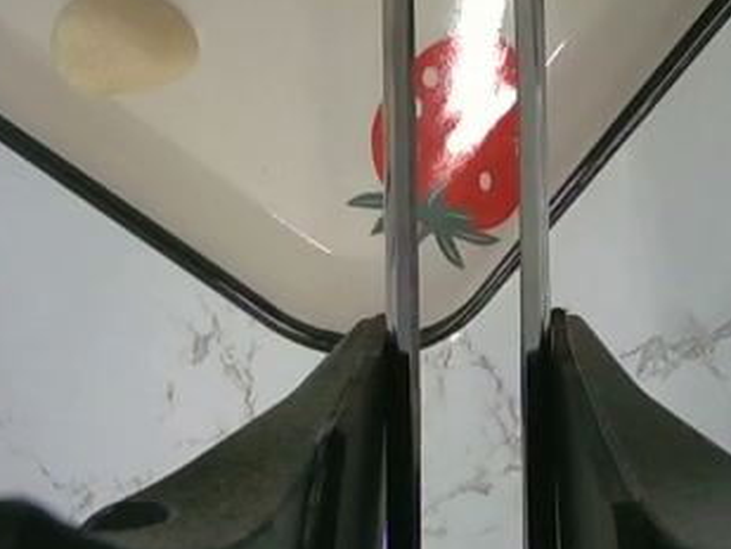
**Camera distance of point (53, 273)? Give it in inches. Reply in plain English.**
Approximately 11.7 inches.

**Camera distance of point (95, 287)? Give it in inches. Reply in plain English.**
Looks like 11.6 inches.

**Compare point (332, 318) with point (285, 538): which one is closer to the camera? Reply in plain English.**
Point (285, 538) is the nearer one.

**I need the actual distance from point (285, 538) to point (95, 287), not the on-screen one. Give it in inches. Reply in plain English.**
Just about 9.4 inches.

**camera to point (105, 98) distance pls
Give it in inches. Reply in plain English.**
Its depth is about 10.2 inches.

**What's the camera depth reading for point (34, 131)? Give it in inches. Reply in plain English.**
Approximately 10.3 inches.

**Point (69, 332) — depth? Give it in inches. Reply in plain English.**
Its depth is about 12.1 inches.

